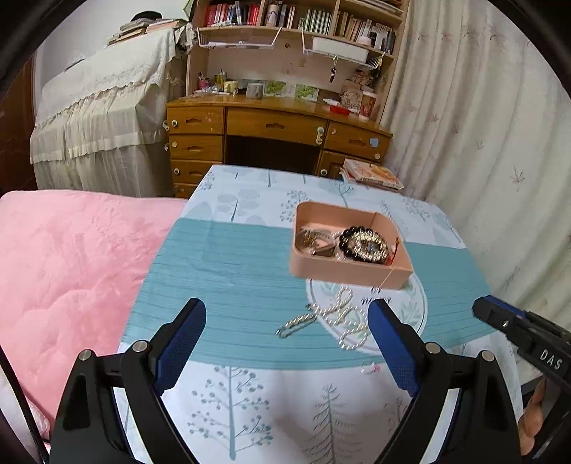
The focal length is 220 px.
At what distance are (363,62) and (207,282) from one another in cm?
129.5

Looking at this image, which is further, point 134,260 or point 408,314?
point 134,260

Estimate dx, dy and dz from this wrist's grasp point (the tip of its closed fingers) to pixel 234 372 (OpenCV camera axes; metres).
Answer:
(-0.052, 0.102, 0.067)

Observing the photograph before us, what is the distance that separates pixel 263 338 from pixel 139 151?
119.5cm

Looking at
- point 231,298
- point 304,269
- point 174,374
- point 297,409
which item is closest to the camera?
point 174,374

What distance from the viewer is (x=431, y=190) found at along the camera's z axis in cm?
67.0

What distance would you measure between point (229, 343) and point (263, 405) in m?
0.079

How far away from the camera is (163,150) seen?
3.572 feet

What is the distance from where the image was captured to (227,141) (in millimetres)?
1046

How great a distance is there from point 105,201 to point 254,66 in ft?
4.131

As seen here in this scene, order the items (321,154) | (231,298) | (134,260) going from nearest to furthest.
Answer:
1. (231,298)
2. (134,260)
3. (321,154)

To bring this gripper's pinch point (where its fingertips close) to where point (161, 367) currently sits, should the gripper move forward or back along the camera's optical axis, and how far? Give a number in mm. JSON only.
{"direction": "back", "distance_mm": 71}

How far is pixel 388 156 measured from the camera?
3.385ft

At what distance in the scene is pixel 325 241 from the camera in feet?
1.167

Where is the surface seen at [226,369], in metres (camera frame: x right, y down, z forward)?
(-0.061, 0.134, 0.198)

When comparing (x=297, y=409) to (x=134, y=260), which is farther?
(x=134, y=260)

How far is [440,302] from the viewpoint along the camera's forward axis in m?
0.294

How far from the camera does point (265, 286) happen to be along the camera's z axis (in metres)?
0.283

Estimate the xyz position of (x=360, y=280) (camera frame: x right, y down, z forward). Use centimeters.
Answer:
(10.8, 5.4, 29.4)

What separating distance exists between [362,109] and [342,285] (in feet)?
3.819

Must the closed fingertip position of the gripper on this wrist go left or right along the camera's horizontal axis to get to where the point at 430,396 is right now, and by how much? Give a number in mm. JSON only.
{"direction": "right", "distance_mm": 45}

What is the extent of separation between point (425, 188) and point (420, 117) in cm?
35.2

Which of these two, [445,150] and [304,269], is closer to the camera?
[304,269]

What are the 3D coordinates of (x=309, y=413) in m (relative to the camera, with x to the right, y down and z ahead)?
(0.026, 0.175, 0.173)

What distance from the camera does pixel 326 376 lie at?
20.5cm

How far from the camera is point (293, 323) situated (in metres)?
0.247

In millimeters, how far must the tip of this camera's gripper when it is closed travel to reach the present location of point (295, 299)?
150
